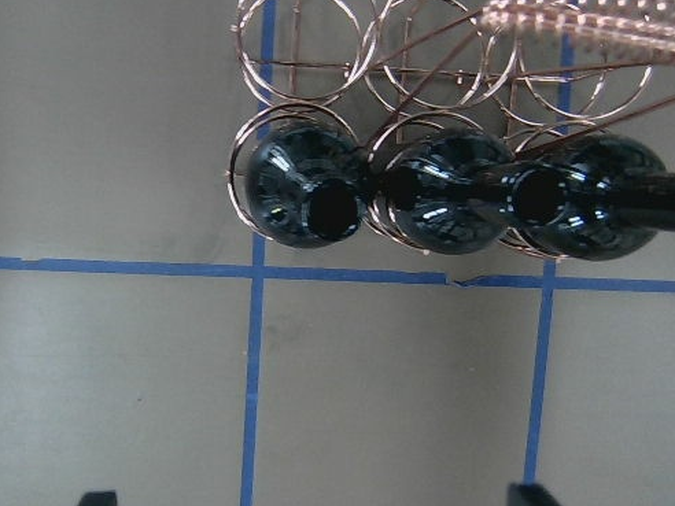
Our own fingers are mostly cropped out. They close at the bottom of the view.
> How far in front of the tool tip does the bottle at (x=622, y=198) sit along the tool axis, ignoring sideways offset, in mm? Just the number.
180
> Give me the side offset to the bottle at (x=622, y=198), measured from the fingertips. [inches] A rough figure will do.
7 right
